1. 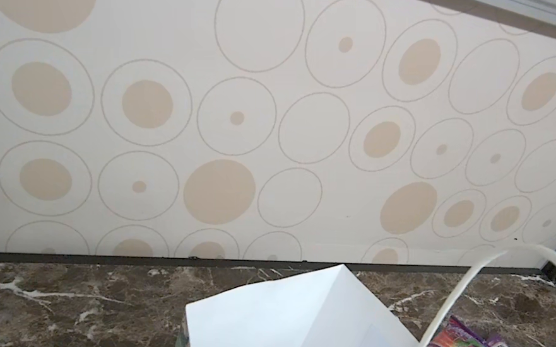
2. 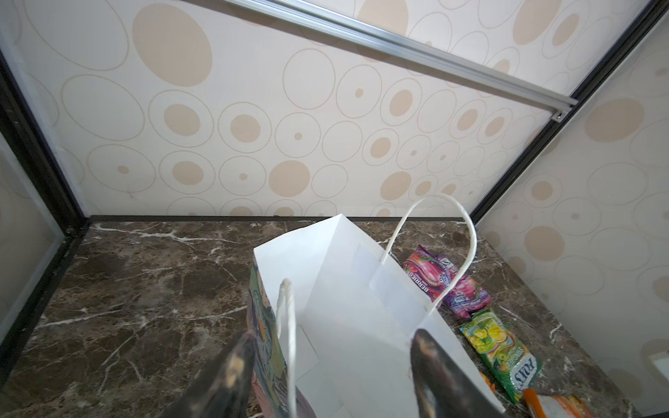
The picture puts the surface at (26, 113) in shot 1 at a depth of 0.478 m.
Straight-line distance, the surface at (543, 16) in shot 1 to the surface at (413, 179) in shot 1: 0.263 m.
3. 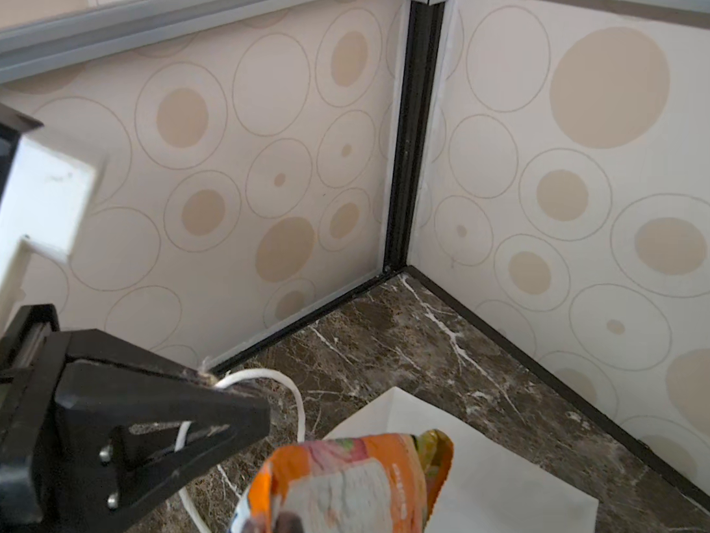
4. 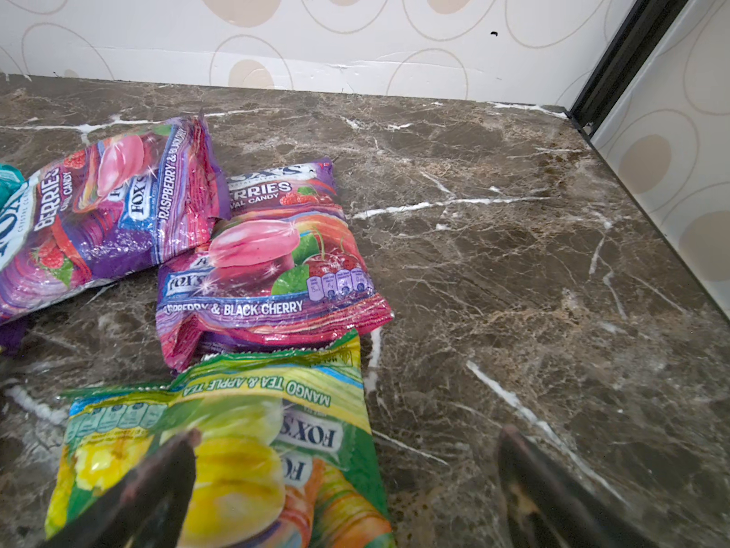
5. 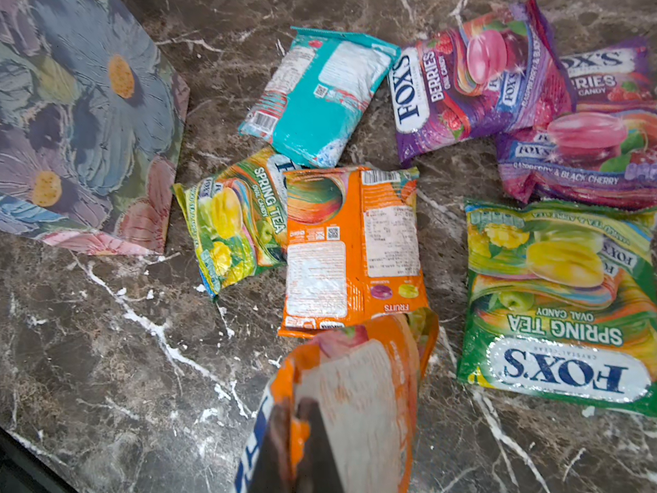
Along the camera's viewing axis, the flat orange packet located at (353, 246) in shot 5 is 0.317 m out.
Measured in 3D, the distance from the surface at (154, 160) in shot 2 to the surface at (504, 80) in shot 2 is 0.789 m.
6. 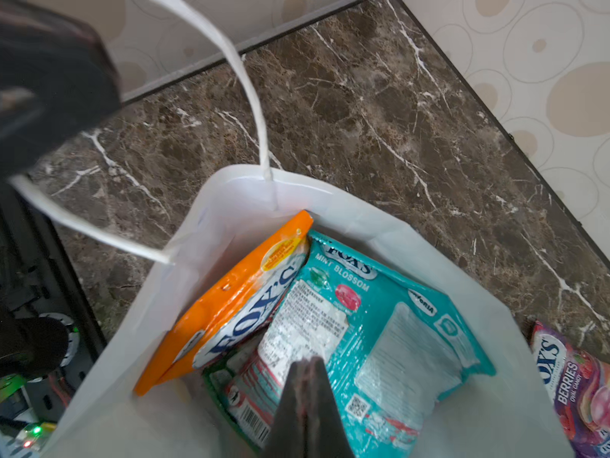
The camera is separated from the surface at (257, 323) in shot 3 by 0.690 m.
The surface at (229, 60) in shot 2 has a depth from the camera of 0.397 m.
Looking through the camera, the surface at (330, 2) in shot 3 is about 0.505 m away.
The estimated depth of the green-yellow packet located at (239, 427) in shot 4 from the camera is 0.120 m.
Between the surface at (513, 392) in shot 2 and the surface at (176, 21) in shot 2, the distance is 0.845 m.
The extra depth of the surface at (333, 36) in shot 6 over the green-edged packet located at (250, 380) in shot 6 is 0.300 m.
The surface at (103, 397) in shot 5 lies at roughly 0.366 m from the camera.
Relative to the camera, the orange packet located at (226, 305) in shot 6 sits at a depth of 0.155 m.
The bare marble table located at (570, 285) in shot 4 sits 0.222 m from the camera.
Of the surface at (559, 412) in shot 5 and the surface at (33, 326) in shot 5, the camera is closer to the surface at (559, 412) in shot 5.
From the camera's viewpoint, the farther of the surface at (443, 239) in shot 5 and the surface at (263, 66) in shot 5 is the surface at (263, 66) in shot 5.
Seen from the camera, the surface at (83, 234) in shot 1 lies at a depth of 0.578 m.
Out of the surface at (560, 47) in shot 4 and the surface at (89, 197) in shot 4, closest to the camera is the surface at (89, 197) in shot 4.
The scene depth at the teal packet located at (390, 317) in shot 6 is 0.163 m.
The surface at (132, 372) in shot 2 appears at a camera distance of 0.329 m.
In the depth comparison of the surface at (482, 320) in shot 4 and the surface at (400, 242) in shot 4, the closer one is the surface at (482, 320) in shot 4.
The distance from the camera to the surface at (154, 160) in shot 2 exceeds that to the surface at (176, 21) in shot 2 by 0.121 m.
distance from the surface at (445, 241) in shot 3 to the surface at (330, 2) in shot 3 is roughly 0.371 m
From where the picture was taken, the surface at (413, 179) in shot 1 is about 0.699 m away.
